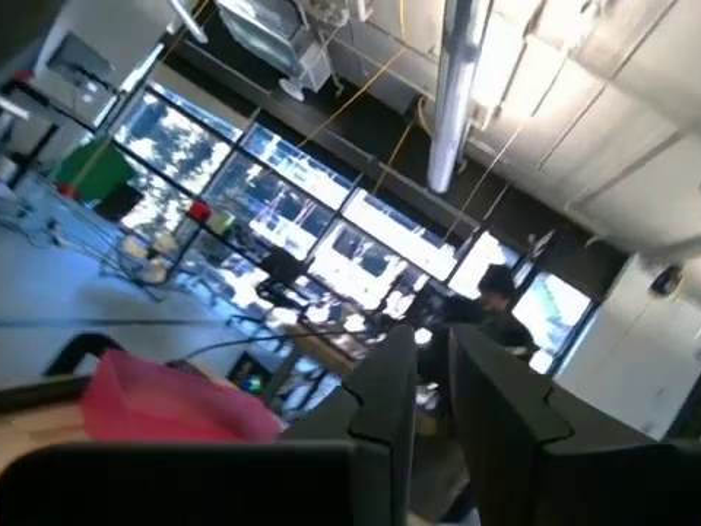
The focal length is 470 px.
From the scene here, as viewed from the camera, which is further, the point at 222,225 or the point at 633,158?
the point at 222,225

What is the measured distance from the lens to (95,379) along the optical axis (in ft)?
1.892

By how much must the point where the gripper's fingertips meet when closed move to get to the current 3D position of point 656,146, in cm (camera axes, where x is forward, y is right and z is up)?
(301.7, 212.0, 83.4)

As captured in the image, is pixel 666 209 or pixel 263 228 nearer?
pixel 666 209

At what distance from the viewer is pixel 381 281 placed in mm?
4863

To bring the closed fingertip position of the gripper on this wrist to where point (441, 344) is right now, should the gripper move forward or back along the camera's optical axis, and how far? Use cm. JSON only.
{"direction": "forward", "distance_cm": 50.7}

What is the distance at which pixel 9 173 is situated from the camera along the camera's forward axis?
404.9cm

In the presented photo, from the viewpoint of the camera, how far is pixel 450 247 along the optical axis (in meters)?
4.898

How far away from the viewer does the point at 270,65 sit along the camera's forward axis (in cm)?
533.9

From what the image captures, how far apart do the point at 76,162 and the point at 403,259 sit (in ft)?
10.939

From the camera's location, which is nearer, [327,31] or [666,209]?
[666,209]

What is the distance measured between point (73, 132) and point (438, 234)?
11.336ft

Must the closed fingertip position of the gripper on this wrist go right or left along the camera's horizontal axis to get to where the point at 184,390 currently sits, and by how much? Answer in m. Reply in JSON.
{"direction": "left", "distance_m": 0.253}

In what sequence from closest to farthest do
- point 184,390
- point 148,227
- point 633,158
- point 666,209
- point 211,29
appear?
1. point 184,390
2. point 633,158
3. point 666,209
4. point 148,227
5. point 211,29

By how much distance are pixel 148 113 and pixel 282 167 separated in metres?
1.560

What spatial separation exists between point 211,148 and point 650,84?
162.04 inches

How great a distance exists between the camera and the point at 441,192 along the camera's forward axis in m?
5.011

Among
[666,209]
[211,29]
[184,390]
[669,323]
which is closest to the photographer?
[184,390]

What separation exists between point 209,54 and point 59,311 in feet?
11.735

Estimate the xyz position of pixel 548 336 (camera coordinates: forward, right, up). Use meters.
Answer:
(4.658, 2.019, -0.753)

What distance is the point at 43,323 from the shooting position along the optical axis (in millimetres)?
2790

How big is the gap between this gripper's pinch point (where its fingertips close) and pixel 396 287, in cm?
476.1

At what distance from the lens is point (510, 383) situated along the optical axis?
0.073 metres

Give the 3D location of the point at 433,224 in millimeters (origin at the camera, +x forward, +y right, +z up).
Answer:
(4984, 882, 409)

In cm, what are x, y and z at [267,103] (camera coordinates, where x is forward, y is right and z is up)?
(533.4, -90.0, 176.5)

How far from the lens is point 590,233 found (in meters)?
4.758
